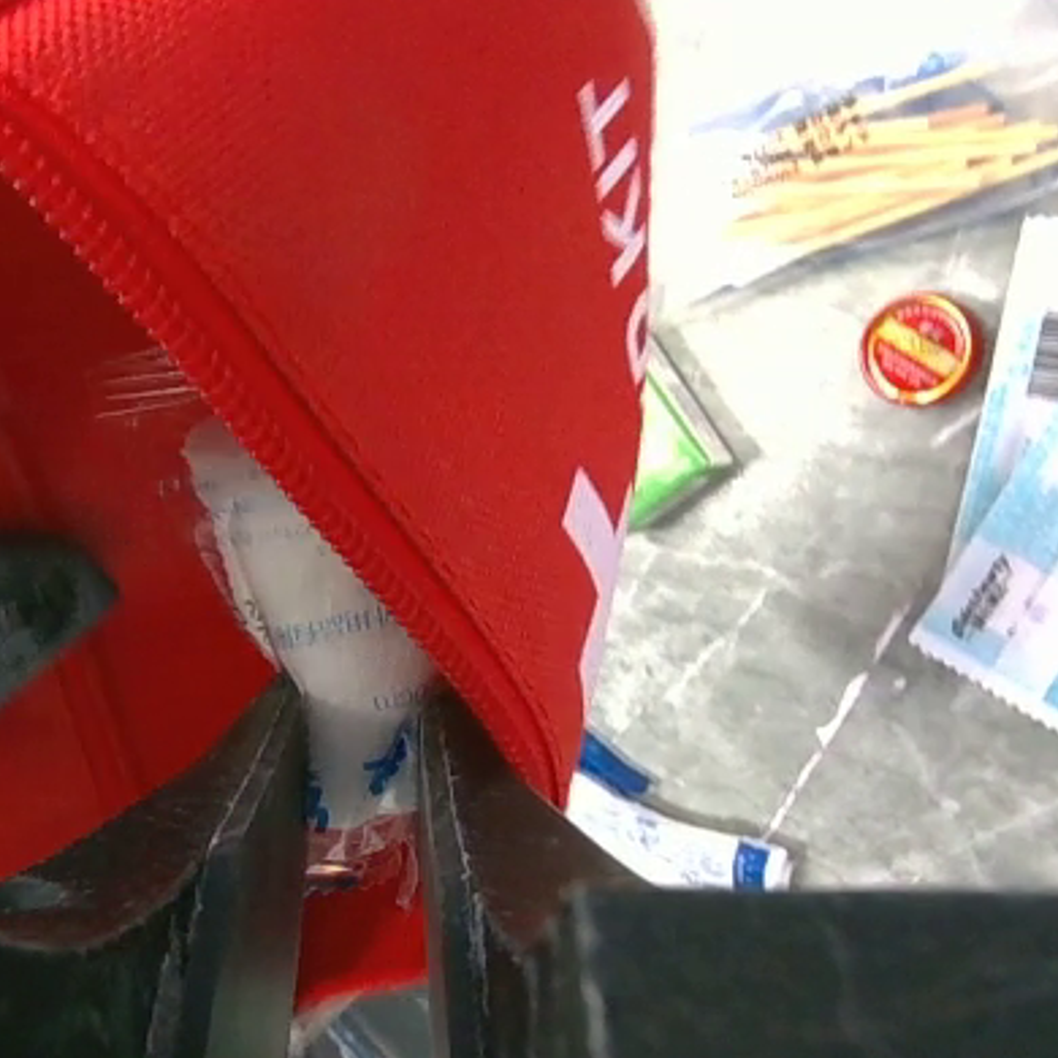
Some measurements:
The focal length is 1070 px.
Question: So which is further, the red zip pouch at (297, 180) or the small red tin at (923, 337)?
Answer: The small red tin is the more distant one.

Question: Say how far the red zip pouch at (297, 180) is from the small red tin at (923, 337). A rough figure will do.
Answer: Somewhere around 20 centimetres.

